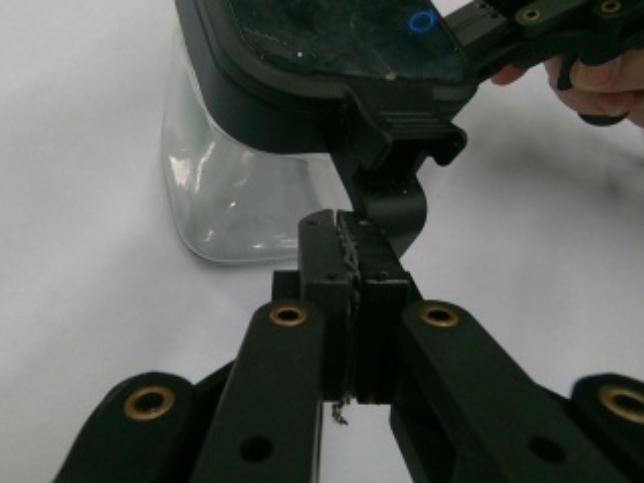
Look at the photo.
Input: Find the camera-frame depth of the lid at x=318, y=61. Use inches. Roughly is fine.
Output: 4 inches, roughly.
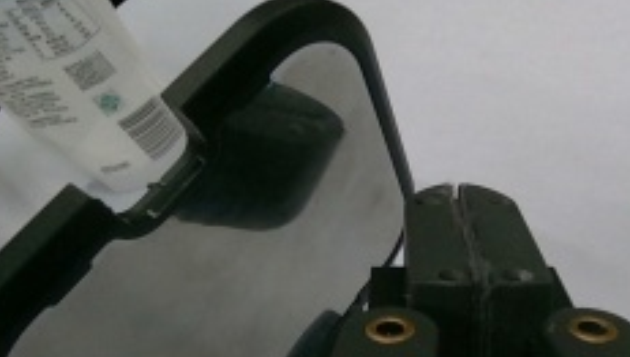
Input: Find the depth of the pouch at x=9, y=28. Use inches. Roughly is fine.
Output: 12 inches, roughly.
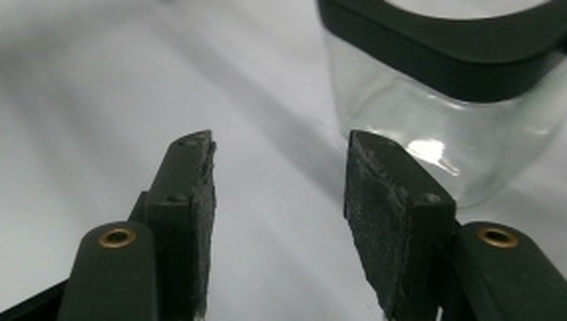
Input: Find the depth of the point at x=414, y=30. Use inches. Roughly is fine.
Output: 4 inches, roughly.
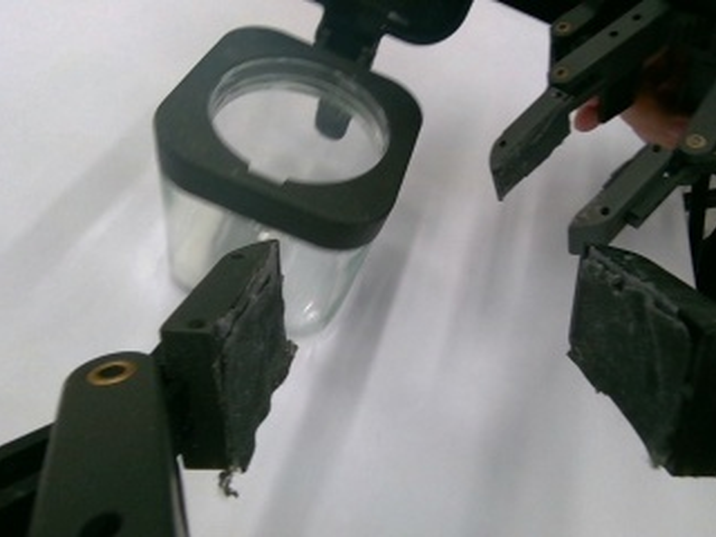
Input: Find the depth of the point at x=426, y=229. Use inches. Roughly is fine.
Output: 10 inches, roughly.
